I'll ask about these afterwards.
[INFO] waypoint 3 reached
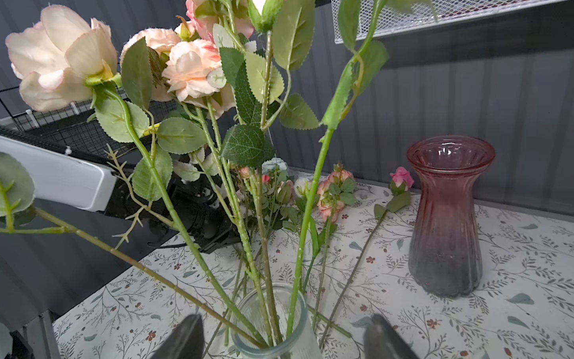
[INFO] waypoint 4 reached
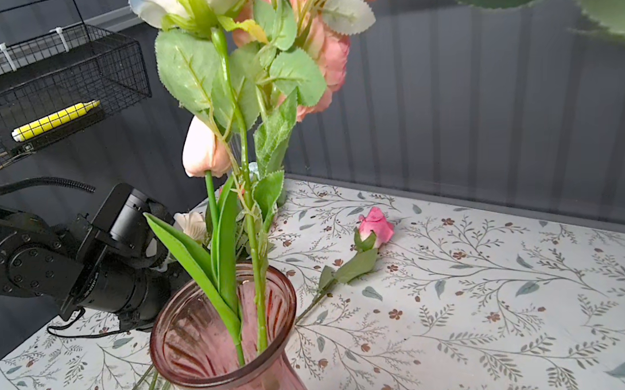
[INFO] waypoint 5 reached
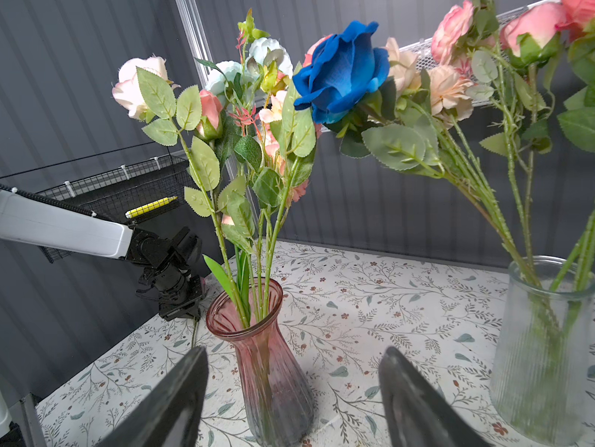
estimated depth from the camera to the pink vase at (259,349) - 29.8 centimeters
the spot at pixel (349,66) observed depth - 17.6 centimeters
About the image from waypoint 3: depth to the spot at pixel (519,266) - 43.0 centimeters
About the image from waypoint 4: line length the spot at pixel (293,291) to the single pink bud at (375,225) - 34.7 centimeters
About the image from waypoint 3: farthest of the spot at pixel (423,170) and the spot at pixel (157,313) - the spot at pixel (157,313)
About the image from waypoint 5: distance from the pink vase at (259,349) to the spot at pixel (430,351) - 31.6 centimeters
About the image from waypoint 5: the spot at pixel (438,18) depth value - 47.0 centimeters
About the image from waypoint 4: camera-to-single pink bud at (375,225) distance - 57.8 centimeters
